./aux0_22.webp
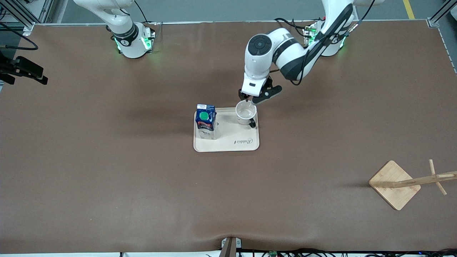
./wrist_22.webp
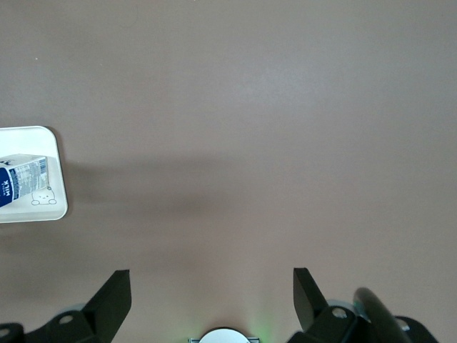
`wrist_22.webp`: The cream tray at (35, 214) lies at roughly 64.4 centimeters from the camera.
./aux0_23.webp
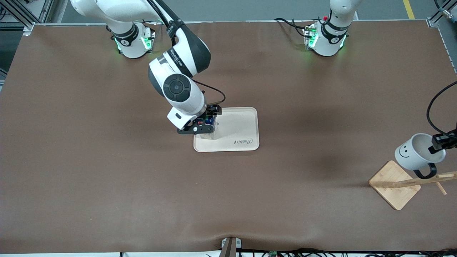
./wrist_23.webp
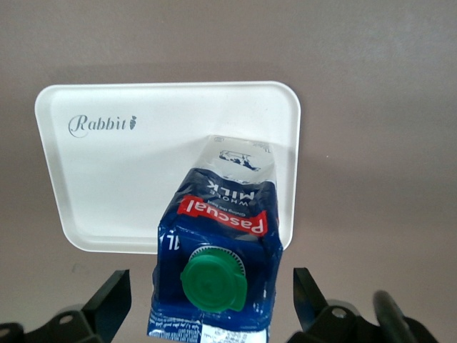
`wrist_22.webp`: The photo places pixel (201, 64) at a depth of 58.2 centimeters.
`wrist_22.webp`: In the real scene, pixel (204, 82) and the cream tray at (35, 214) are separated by 49.8 centimeters, point to point.
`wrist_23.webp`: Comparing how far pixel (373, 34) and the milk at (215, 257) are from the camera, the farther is pixel (373, 34).
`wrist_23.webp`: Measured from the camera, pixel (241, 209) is 17.5 centimeters away.
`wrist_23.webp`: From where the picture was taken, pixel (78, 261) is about 39.3 centimeters away.
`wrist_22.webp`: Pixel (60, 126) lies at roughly 61.0 centimeters from the camera.
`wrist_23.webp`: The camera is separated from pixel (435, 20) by 27.1 centimeters.
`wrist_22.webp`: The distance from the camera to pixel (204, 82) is 59.0 centimeters.
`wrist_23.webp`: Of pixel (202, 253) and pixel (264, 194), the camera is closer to pixel (202, 253).
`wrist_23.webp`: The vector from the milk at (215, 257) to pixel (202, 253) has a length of 0.8 centimeters.
